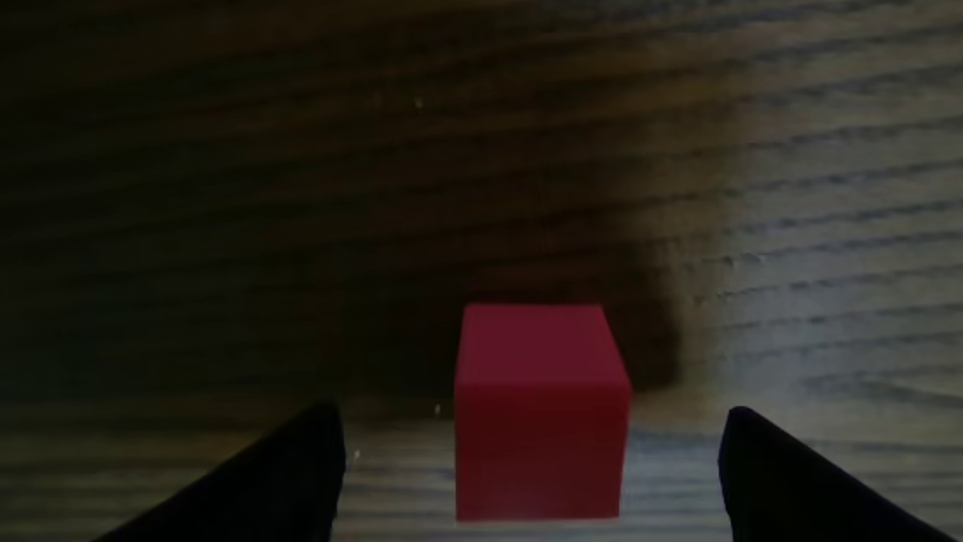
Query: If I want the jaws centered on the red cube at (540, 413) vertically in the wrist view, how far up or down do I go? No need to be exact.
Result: up by 19 millimeters
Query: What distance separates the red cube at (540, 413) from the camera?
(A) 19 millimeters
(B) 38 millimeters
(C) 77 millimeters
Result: (C) 77 millimeters
